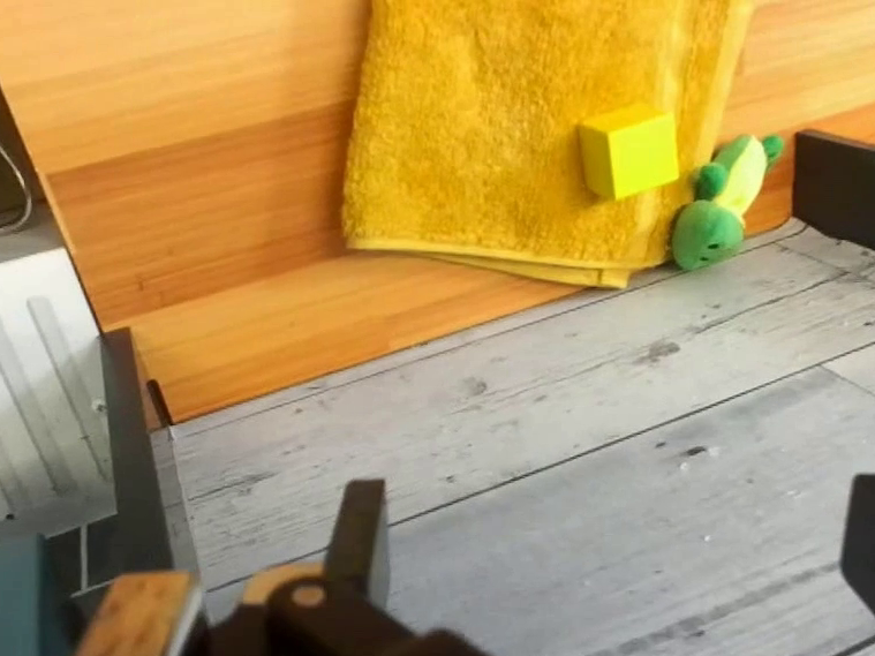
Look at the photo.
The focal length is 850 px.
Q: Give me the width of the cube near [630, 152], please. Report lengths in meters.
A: 0.041 meters.
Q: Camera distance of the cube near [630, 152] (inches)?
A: 13.8 inches.
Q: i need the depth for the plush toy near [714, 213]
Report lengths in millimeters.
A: 386 millimeters.
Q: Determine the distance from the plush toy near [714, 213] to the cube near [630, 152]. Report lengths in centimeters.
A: 6.0 centimeters.
